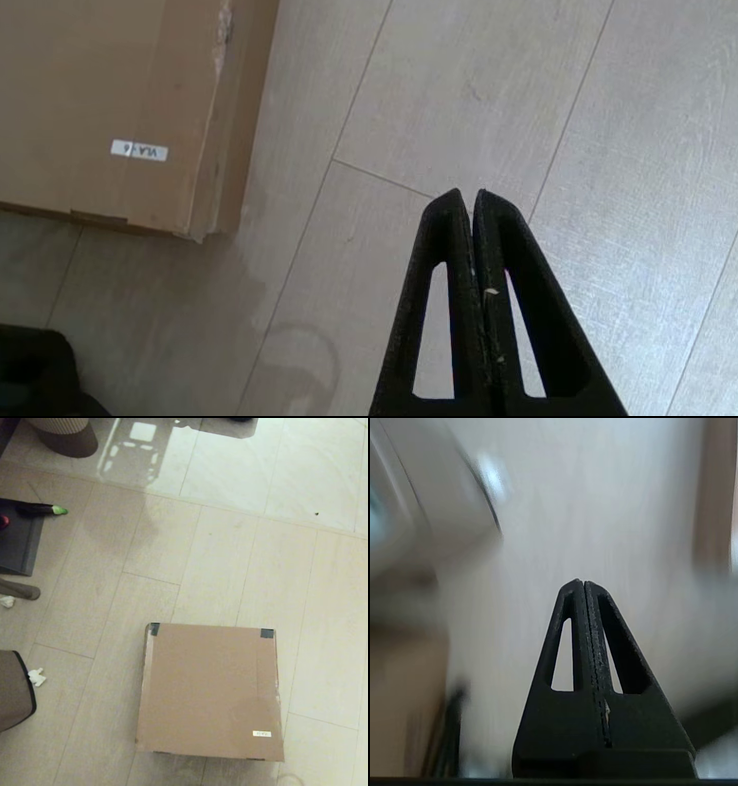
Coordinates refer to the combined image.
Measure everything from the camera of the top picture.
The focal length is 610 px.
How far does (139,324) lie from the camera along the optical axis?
25.51 inches

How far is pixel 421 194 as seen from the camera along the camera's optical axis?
0.638 metres

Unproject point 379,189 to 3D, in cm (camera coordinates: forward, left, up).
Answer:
(64.1, -1.1, 1.9)

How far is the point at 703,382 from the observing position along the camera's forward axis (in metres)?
0.639

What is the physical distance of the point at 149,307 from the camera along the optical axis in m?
0.648

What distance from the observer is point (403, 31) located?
63.6 cm

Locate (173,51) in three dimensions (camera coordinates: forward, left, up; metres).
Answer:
(0.485, 0.149, 0.119)

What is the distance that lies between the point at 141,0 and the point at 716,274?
61.8cm

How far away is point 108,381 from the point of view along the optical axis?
2.124ft

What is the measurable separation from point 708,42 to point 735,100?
0.227 ft

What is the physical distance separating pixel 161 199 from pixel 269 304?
0.693 ft

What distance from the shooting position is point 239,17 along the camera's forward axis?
1.684ft

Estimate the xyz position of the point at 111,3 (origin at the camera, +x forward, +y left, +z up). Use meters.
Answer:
(0.490, 0.197, 0.156)

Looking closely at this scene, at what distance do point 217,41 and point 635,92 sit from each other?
16.65 inches

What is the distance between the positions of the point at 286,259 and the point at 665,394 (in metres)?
0.435

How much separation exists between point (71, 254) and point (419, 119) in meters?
0.383

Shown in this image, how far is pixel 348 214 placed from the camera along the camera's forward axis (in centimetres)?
64.3

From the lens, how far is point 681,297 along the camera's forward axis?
63.6 cm
